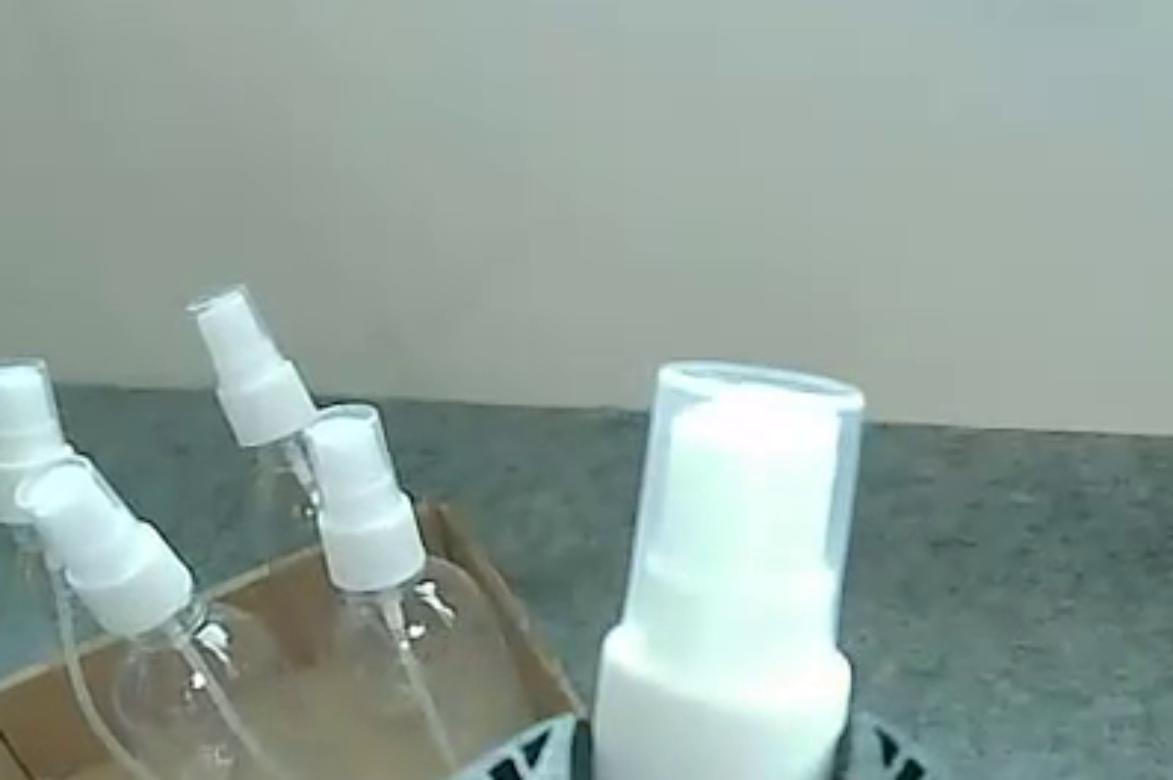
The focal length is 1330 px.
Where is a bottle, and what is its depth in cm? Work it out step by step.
Pixel: (267, 403)
Edge pixels: (234, 287), (300, 548)
Size in pixels = sqrt((300 - 234)^2 + (548 - 287)^2) = 269 px
Real size ≈ 7.7 cm
Depth = focal length * real size / size in pixels = 1330 * 7.7 / 269 = 38.1 cm
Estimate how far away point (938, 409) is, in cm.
50.8
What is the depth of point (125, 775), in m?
0.428
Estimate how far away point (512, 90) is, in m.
0.477
